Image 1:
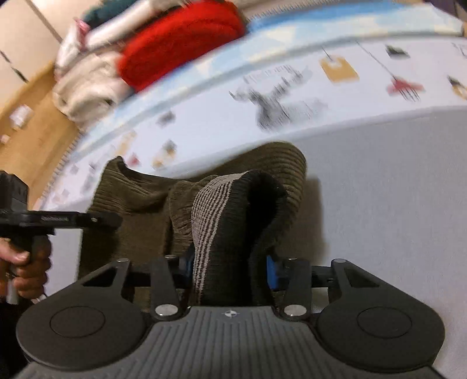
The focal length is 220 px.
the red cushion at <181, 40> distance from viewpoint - 69.9 cm.
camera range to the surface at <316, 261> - 19.7 cm.
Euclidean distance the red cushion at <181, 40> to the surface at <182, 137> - 55.1 cm.
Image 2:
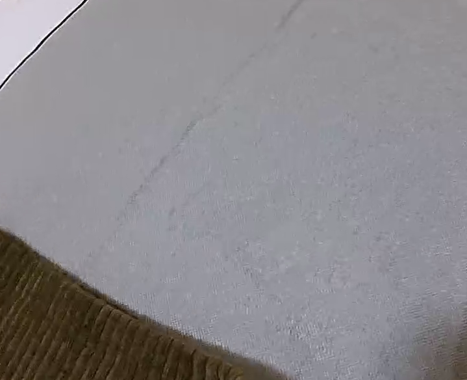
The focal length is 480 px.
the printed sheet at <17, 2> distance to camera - 45.9 cm.
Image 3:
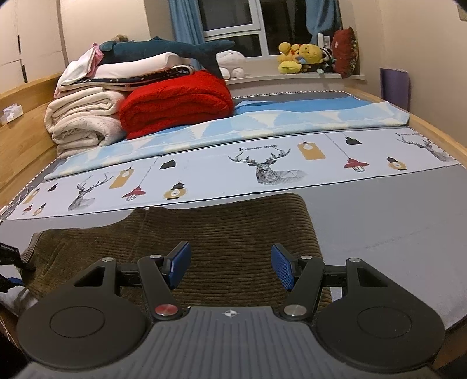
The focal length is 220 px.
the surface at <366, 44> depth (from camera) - 104.5 cm.
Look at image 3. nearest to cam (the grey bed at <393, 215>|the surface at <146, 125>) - The grey bed at <393, 215>.
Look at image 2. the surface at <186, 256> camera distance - 22.6 cm.
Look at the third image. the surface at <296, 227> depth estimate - 32.9 cm.
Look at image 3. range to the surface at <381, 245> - 30.1 cm.
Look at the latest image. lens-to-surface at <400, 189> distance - 40.2 cm.
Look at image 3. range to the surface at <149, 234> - 37.0 cm.
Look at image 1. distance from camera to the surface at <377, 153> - 22.8 cm.
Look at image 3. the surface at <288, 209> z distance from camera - 35.5 cm.
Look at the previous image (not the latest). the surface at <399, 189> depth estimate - 21.9 cm.
